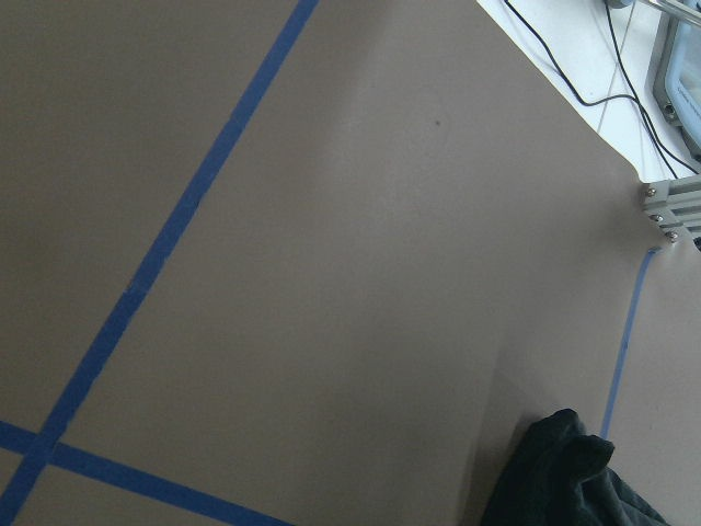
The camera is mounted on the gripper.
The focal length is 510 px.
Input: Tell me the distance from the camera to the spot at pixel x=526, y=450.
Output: 378 millimeters, roughly.
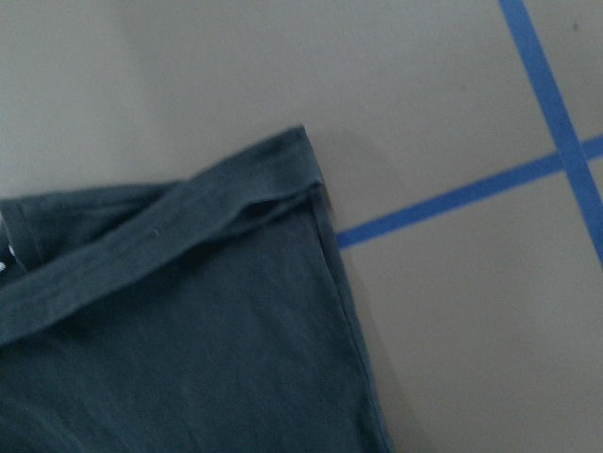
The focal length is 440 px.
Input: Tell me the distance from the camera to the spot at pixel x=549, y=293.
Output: 217 millimeters, roughly.
